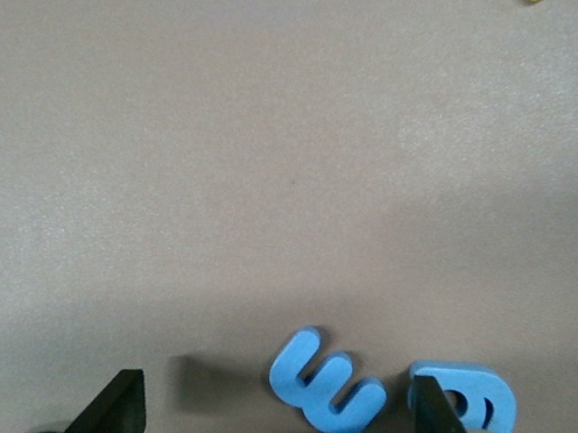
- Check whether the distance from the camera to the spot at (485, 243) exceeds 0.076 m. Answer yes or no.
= Yes
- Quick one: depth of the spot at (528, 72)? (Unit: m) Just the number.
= 0.146
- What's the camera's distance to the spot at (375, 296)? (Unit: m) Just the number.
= 0.150
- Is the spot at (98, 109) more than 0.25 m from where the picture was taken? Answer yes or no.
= No
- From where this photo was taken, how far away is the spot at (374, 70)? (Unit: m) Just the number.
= 0.152
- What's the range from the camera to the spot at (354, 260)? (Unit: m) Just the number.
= 0.151
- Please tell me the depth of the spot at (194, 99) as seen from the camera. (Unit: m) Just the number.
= 0.158
